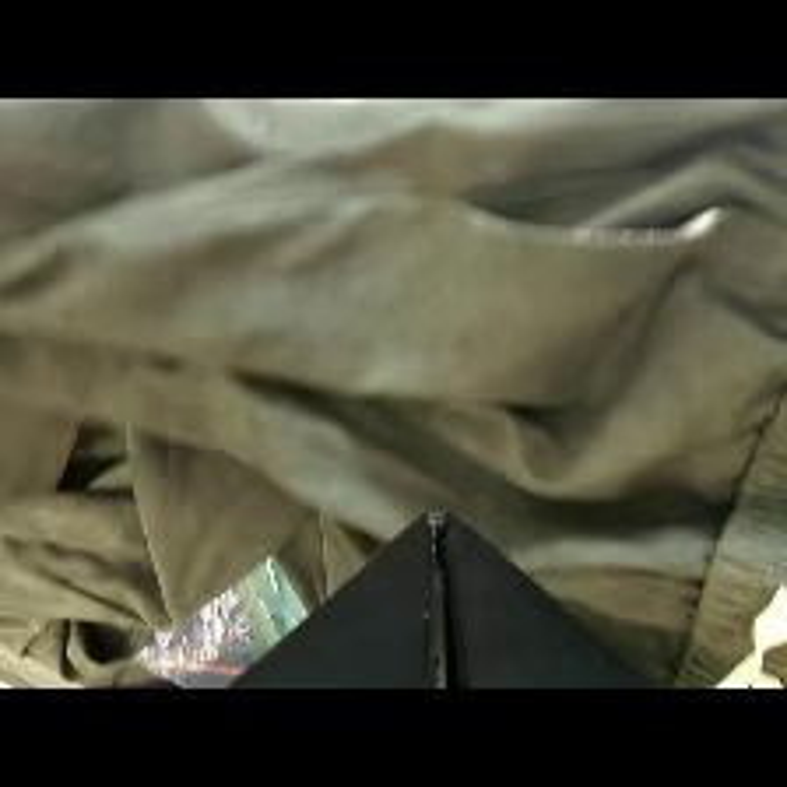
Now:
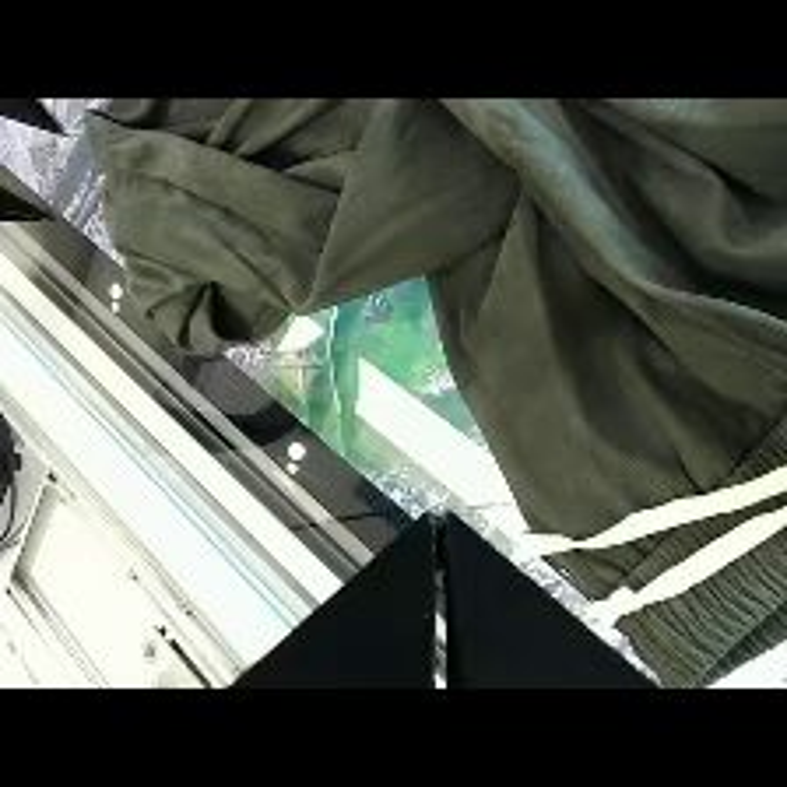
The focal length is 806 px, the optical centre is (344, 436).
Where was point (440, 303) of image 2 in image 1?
[295, 578]
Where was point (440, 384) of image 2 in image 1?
hidden
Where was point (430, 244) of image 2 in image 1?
[255, 528]
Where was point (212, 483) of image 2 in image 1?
out of view
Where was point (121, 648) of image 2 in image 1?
out of view
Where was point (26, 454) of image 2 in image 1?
out of view
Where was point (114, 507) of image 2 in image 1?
out of view
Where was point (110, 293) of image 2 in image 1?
out of view
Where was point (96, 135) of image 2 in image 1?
out of view
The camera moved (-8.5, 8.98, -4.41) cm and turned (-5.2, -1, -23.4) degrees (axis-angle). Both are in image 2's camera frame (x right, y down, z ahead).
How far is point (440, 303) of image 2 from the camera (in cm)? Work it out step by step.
Match in image 1: (295, 578)
Lens distortion: small
Corrected for the turn = (295, 578) rotated by (5.2, 1, 23.4) degrees = (272, 478)
Shift in y = 478 - 303 = 175 px
Pixels from centre = 478 - 436 = 42 px
Depth = (focal length * move down - pixels from centre * move ahead) / shift = (806 * 8.98 - 42 * (-4.41)) / 175 = (7237.88 - (-185.22)) / 175 = 7423.1 / 175 = 42.4 cm
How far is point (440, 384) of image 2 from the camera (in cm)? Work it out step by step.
Match in image 1: hidden, so can't triangulate
Depth ~ 44.6 cm
